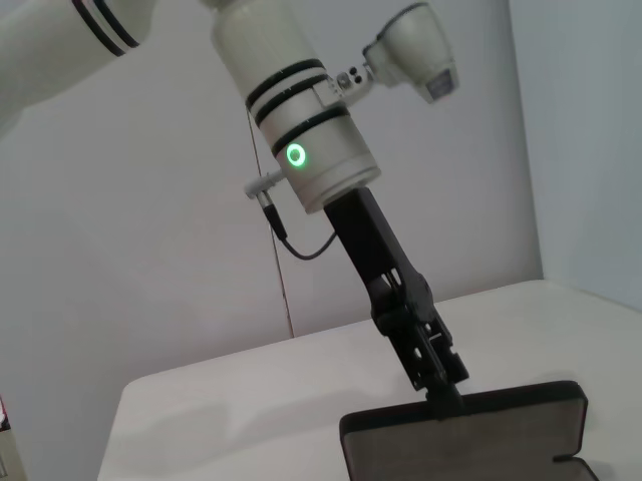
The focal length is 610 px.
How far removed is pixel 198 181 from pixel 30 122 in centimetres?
20.6

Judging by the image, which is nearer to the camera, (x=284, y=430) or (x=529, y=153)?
(x=284, y=430)

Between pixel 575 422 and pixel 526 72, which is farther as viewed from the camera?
pixel 526 72

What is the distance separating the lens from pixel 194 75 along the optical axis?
767 millimetres

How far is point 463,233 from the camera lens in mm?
898

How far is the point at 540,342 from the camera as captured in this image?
26.94 inches

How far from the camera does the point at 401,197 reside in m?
0.865

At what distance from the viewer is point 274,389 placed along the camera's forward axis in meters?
0.665

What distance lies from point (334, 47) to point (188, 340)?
43.9 cm

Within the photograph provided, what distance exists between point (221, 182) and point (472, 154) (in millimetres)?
361

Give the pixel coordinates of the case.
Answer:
(472, 441)

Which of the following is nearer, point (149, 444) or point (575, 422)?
point (575, 422)

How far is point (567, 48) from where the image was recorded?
2.461 ft

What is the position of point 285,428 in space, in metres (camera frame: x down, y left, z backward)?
(0.173, 0.039, -0.567)

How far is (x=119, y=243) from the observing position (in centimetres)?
78.9

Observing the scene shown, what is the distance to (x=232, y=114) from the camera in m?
0.787

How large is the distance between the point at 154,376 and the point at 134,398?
0.051m

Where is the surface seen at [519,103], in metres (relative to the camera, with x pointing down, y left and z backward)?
(-0.200, -0.275, -0.879)
